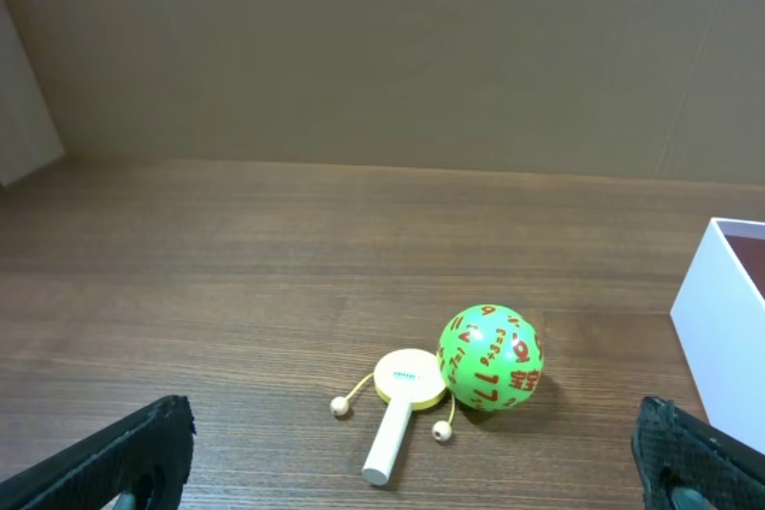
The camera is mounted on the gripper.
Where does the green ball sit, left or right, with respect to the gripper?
right

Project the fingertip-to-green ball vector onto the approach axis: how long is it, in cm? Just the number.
14.3

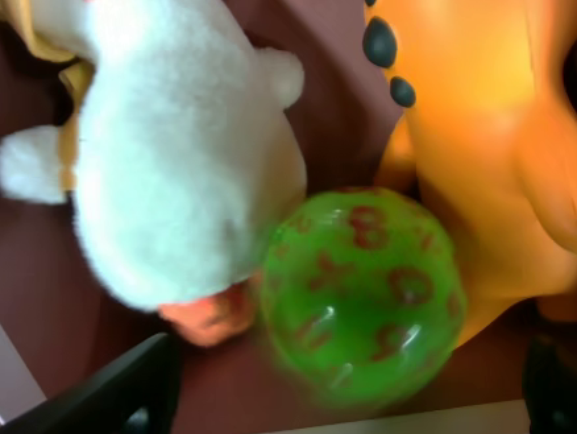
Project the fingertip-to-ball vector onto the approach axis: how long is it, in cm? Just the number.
2.0

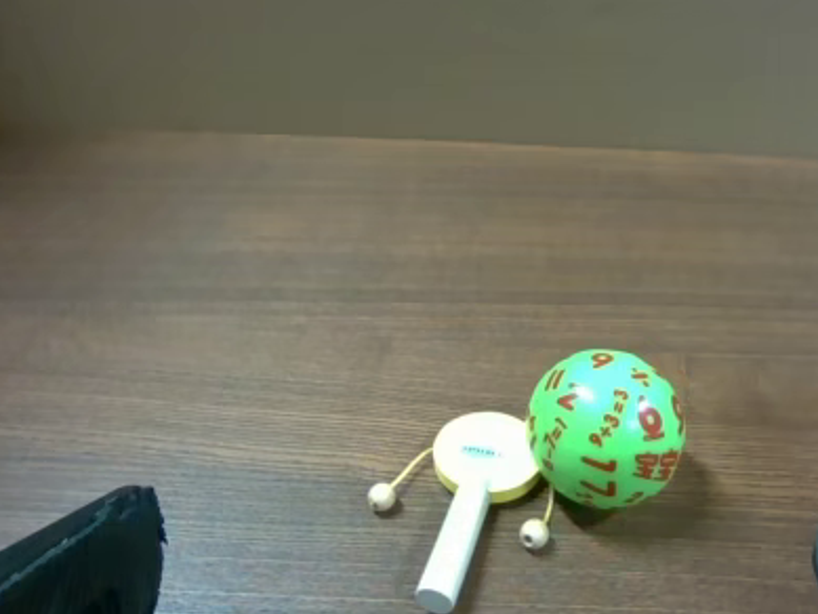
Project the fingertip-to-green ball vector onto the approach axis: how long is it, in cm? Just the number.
14.2

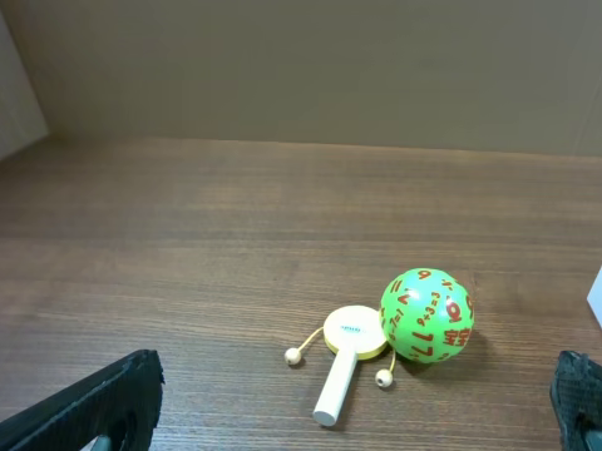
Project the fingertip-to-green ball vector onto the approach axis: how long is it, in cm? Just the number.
14.3

